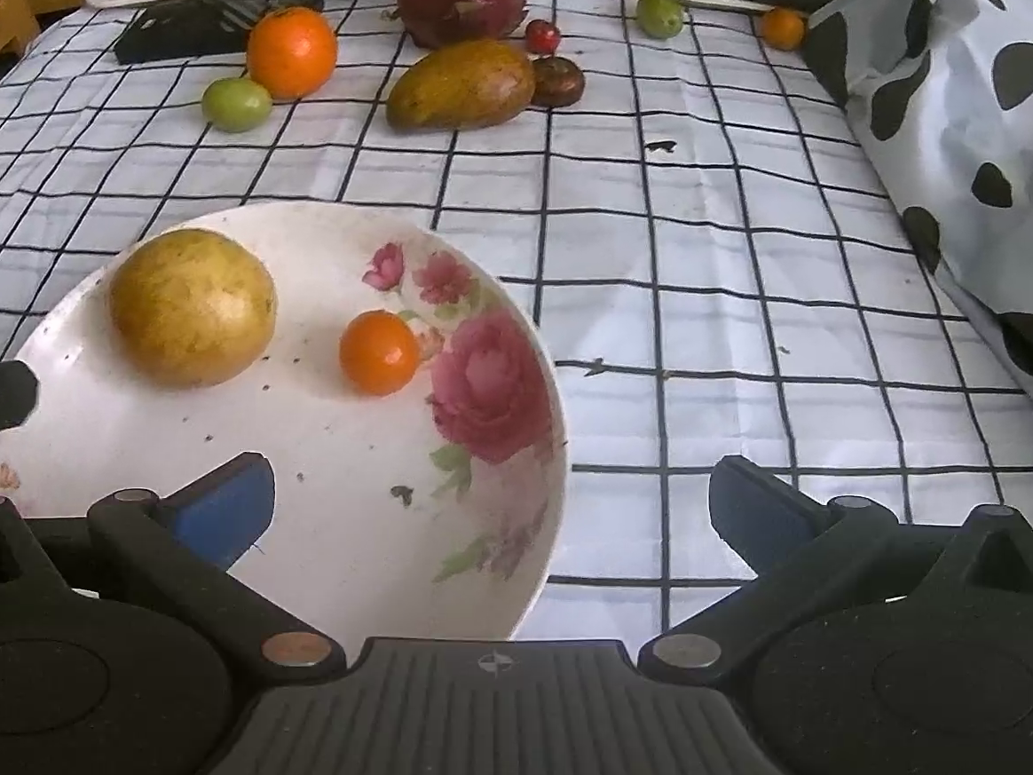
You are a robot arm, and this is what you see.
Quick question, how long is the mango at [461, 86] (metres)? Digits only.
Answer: 0.068
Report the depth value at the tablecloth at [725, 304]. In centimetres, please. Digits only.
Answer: 25.4
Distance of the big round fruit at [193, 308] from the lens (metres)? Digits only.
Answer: 0.193
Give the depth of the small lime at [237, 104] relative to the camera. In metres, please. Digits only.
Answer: 0.317
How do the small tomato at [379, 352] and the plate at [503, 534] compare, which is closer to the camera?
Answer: plate
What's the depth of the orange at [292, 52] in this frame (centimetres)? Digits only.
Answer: 31.9
